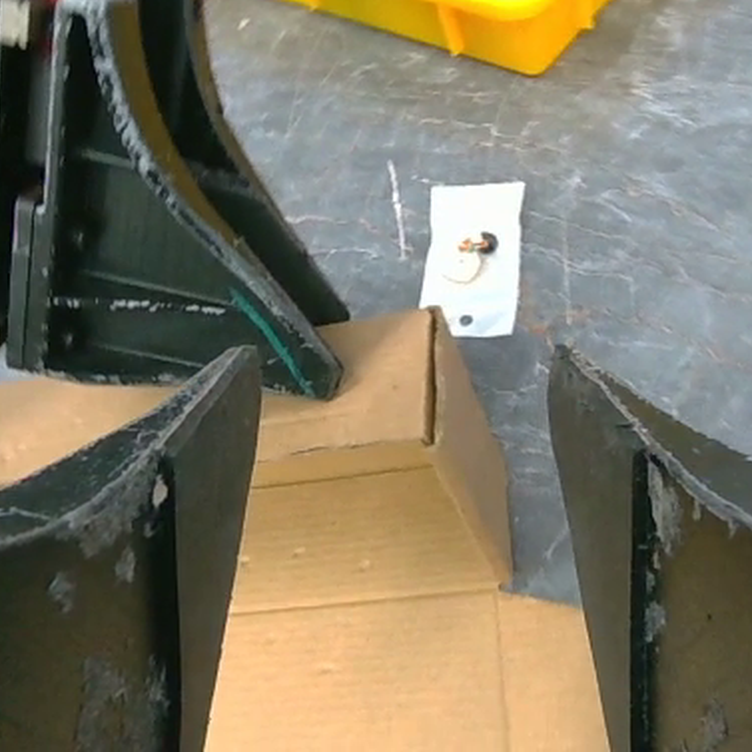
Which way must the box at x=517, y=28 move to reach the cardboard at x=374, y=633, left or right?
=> left
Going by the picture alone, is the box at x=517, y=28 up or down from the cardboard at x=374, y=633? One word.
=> up
